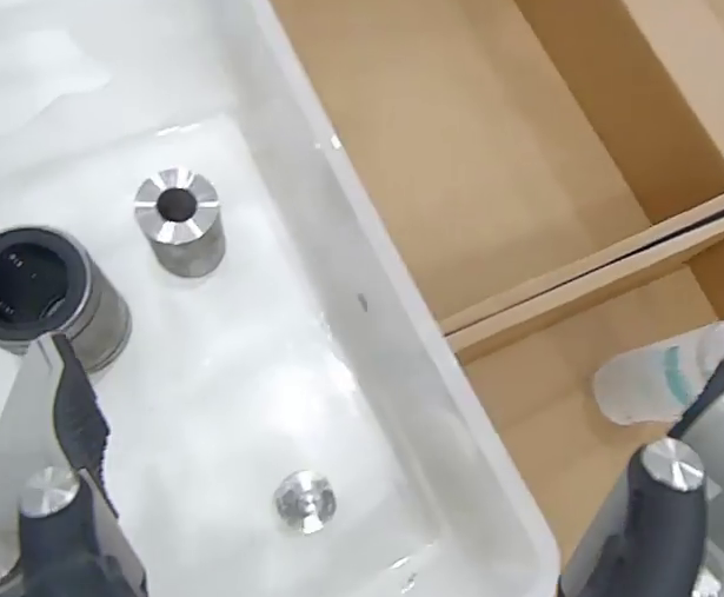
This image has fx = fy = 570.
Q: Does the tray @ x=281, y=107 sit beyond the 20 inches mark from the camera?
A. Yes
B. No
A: B
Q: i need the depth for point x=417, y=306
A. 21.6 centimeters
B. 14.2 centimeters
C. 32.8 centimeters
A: A
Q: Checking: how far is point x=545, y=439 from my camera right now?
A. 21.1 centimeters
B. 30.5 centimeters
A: B
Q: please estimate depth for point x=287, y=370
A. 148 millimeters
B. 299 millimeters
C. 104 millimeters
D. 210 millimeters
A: B
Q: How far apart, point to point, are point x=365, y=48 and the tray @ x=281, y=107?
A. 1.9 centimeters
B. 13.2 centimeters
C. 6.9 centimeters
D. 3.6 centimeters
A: B
